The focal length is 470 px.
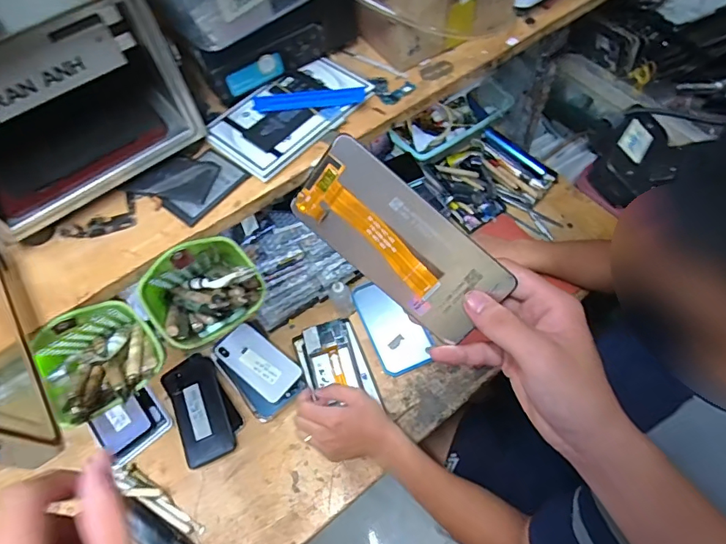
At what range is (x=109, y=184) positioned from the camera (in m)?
0.466

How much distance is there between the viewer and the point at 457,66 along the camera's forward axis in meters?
0.552

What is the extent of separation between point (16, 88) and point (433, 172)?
2.222ft

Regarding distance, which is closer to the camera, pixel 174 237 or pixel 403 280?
pixel 403 280

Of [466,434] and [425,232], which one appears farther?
[466,434]

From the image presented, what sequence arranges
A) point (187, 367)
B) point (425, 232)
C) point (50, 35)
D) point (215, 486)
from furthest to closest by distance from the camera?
point (187, 367), point (215, 486), point (50, 35), point (425, 232)

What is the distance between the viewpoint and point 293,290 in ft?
2.574

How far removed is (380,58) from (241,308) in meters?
0.336

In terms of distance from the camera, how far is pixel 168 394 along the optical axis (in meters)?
0.790

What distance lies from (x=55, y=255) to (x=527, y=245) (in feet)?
2.210

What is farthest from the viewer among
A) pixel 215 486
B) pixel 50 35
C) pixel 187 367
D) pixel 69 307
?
pixel 187 367

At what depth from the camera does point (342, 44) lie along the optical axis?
1.826 ft

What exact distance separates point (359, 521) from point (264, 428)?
79.1 centimetres

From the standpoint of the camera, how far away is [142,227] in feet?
1.504

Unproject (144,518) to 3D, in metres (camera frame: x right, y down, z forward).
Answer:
(-0.306, 0.347, 0.680)

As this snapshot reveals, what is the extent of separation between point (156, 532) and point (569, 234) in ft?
2.802

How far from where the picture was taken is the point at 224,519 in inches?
27.30

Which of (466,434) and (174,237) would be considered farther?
(466,434)

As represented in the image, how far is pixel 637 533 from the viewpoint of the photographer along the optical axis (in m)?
0.308

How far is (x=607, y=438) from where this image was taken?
283mm

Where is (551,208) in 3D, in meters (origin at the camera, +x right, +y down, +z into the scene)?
(0.385, -0.130, 0.934)

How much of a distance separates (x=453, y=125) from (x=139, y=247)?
741mm

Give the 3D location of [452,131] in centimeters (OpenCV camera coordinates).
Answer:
(19.3, -29.9, 99.1)
